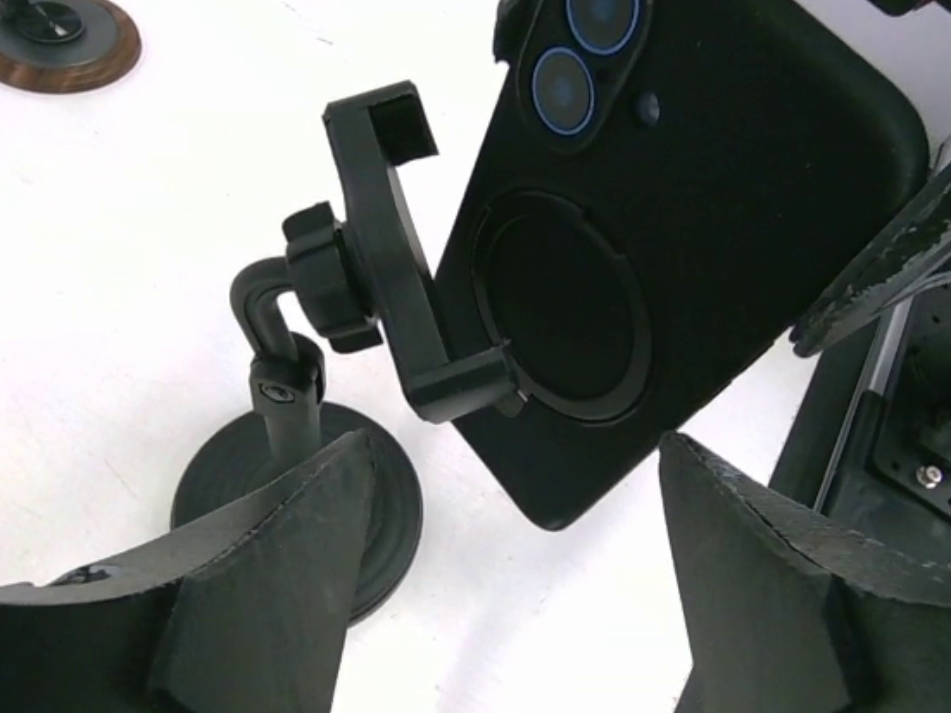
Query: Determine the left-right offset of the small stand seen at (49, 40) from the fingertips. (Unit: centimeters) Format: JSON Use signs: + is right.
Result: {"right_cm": -28.7}
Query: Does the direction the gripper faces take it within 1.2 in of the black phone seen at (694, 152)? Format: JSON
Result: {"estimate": false}
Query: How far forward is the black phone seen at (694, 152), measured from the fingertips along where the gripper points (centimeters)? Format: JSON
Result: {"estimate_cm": 2.1}
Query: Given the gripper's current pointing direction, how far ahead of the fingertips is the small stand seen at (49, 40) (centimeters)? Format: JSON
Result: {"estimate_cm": 33.1}
